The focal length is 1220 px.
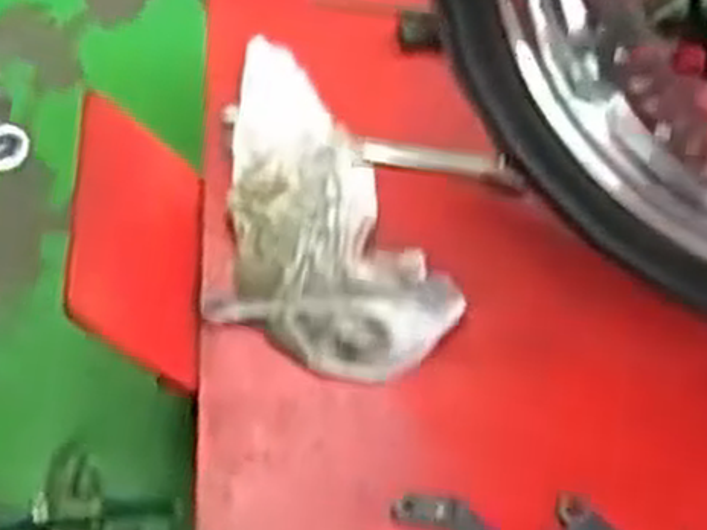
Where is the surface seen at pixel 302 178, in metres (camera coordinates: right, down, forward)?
(-0.034, -0.057, 0.800)

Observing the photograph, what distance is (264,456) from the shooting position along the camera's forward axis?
0.72 meters

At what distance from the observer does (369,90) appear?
921 millimetres

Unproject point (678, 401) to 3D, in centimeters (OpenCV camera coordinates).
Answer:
(18.5, 7.7, 72.0)

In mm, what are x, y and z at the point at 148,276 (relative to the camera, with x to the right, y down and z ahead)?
(-126, 7, 742)

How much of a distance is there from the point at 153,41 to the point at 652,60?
536mm

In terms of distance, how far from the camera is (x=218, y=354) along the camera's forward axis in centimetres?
74.5

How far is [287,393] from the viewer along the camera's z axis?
0.74m

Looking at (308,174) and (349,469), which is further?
(308,174)

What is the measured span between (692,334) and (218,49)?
39.2 cm

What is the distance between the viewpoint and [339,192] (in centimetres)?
77.5

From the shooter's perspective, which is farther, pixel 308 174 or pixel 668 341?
pixel 308 174

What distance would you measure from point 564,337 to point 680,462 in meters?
0.09

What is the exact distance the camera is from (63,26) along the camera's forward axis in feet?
3.41

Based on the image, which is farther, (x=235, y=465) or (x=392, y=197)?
(x=392, y=197)

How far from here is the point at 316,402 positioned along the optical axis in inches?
29.15

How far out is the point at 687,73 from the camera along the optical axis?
24.47 inches

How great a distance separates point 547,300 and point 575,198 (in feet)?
0.25

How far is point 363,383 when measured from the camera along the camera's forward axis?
0.75m

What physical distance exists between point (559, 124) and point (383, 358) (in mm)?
177

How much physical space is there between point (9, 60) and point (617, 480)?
60.5 cm
